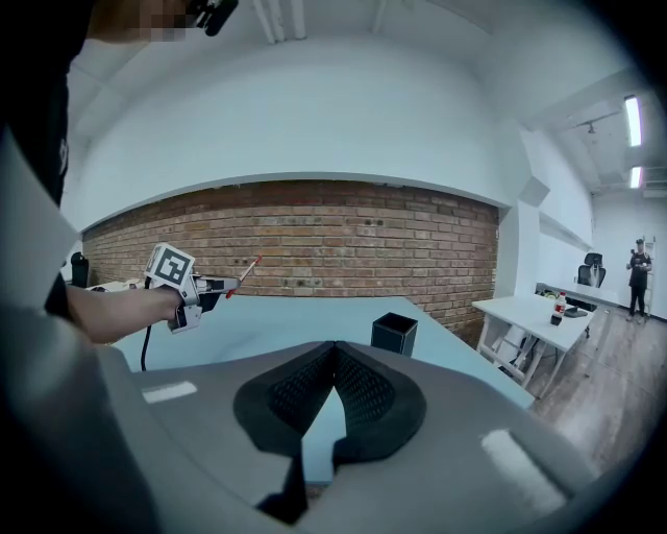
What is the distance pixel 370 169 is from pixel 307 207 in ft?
1.25

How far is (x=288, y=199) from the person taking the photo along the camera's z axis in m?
0.82

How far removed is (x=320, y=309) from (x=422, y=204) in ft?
2.74

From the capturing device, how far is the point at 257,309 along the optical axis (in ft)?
2.24

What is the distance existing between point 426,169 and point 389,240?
446 millimetres

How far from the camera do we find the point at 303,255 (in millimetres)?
856

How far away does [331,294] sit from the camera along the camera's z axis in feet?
2.91

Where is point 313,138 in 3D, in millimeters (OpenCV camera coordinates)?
(-116, -640, 660)

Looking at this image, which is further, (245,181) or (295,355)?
(245,181)

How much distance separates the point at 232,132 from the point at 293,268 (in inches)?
33.89

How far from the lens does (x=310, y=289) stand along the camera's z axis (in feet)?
2.88

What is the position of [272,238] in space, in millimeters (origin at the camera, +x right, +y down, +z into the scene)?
(-356, -153, 838)

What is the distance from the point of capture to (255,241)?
83.5cm

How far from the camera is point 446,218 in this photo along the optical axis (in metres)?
0.86

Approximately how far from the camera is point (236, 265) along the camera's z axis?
0.84 m

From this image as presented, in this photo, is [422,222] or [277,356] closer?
[277,356]

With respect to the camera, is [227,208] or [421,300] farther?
[421,300]
